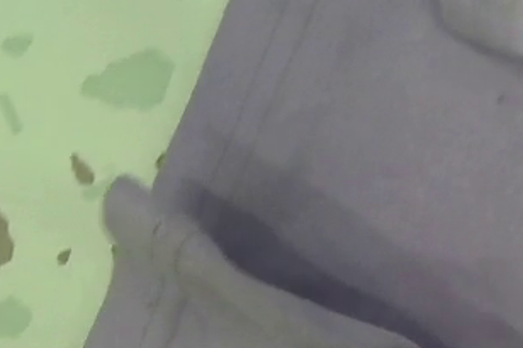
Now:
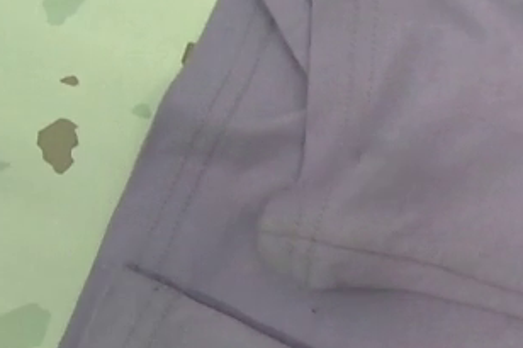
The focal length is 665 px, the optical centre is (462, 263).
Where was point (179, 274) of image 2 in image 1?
[333, 26]
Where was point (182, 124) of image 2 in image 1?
out of view
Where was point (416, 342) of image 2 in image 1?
out of view
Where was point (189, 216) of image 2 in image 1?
out of view
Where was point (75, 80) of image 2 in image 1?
out of view
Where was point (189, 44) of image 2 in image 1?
out of view
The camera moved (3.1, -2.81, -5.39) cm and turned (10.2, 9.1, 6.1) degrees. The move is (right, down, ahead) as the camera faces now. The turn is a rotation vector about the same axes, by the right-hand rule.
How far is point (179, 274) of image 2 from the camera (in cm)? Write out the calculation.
Same point in image 1: (333, 26)
Lens distortion: small
With the camera's turn undone = (333, 26) rotated by (-10.2, -9.1, -6.1) degrees = (209, 165)
Shift in y = 165 - 274 = -109 px
Pixels from centre = 165 - 263 = -98 px
Depth = (focal length · move down - pixels from centre · move ahead) / shift = (665 · (-2.81) - (-98) · (-5.39)) / (-109) = (-1868.65 - 528.22) / (-109) = -2396.87 / (-109) = 22.0 cm
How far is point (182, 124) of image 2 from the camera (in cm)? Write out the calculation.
Same point in image 1: out of view, so can't triangulate
Estimated depth ≈ 21.2 cm
